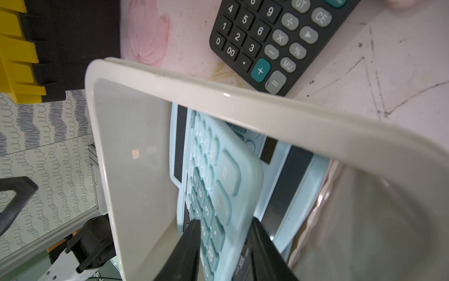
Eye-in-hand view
the black calculator at (269,38) lateral side vs the fingertips - Right
the black calculator at (269,38) vertical alignment error from the gripper's centerline, hand camera - 101 mm up
claw tip to the blue calculator at (223,174) distance - 30 mm
